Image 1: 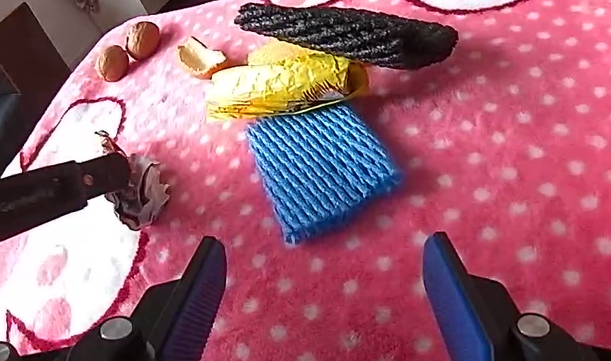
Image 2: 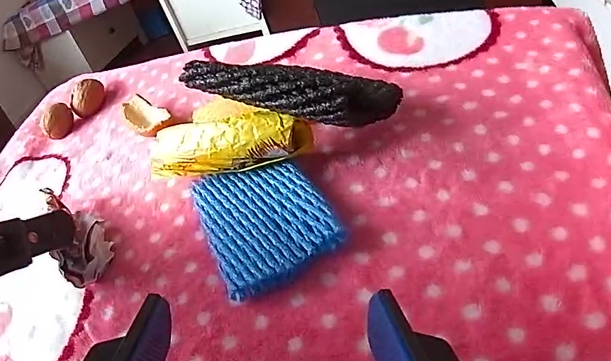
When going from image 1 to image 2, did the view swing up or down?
up

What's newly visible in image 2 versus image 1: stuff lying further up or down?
up

